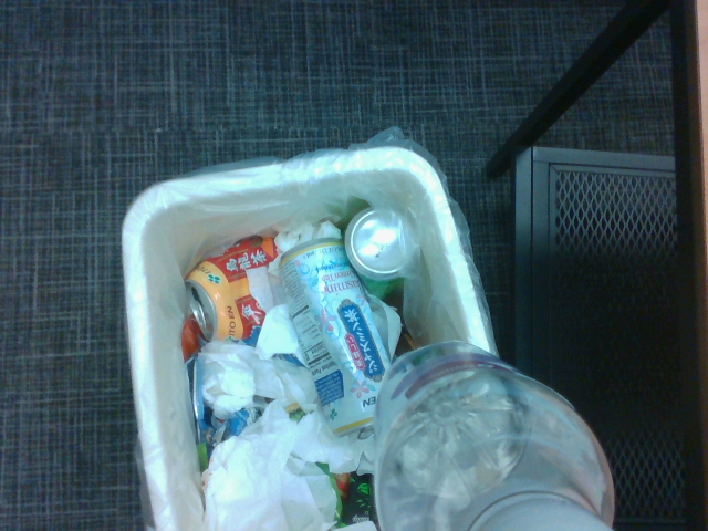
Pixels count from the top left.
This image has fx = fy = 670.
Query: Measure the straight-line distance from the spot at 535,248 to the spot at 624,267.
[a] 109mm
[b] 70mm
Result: [a] 109mm
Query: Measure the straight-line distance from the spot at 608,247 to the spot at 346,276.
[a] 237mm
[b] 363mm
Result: [b] 363mm
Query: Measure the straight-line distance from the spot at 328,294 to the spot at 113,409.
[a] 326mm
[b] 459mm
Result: [a] 326mm
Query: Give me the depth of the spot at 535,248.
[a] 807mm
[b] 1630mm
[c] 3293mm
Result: [a] 807mm
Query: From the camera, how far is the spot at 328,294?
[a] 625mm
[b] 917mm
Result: [a] 625mm
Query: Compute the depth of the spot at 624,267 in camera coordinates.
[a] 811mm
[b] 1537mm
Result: [a] 811mm
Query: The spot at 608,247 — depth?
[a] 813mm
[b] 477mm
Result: [a] 813mm
